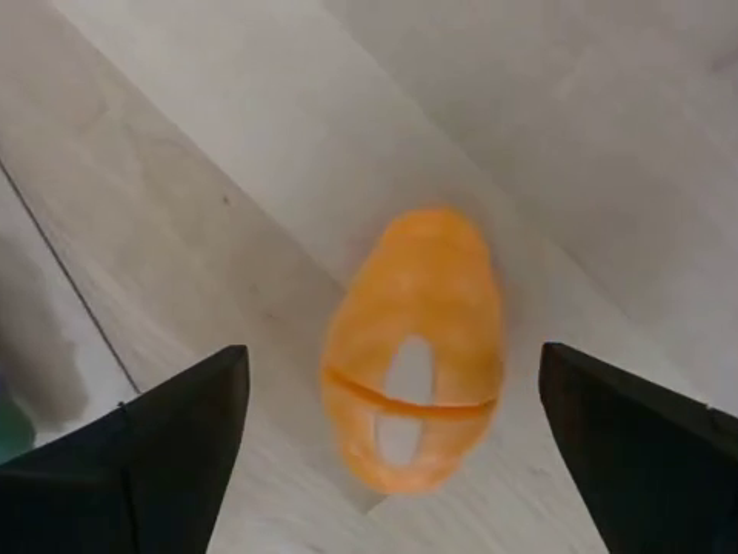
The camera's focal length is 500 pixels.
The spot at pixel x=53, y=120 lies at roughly 13 centimetres from the camera.
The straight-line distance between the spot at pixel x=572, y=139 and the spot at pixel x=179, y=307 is 11 centimetres.
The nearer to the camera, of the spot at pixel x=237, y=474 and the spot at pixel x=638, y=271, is the spot at pixel x=638, y=271.
